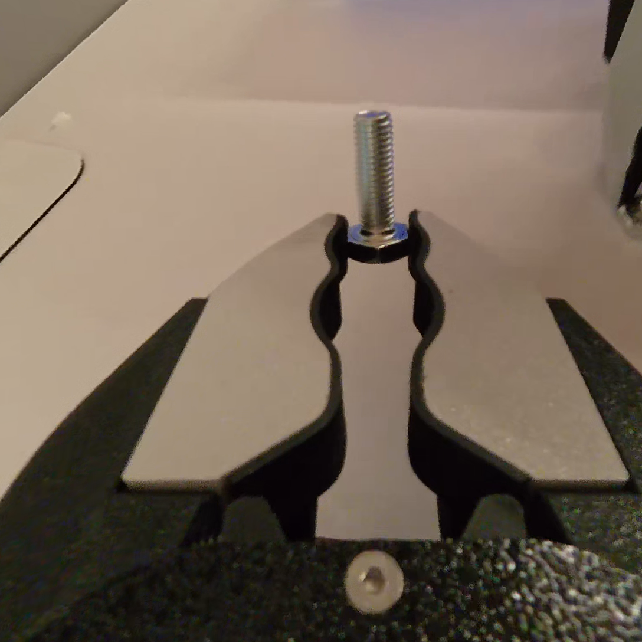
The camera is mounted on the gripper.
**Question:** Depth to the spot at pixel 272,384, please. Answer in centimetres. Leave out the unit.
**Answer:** 8.1

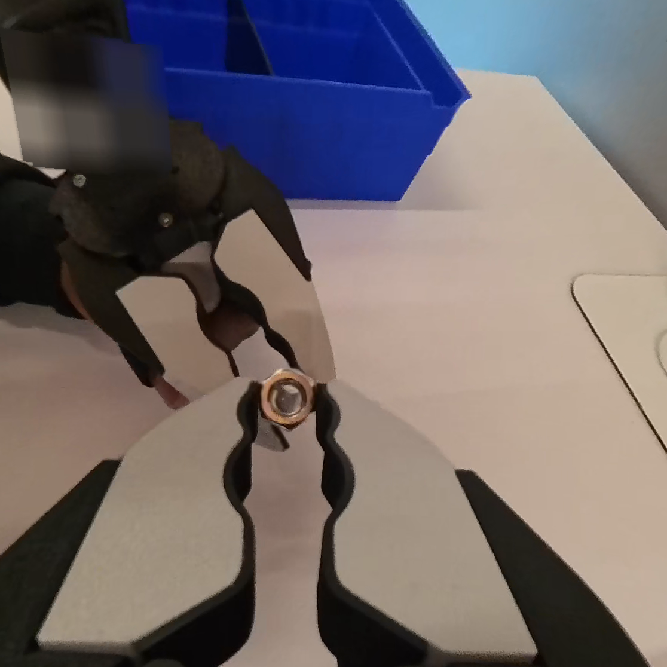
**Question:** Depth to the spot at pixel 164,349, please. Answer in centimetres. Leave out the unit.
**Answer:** 18.5

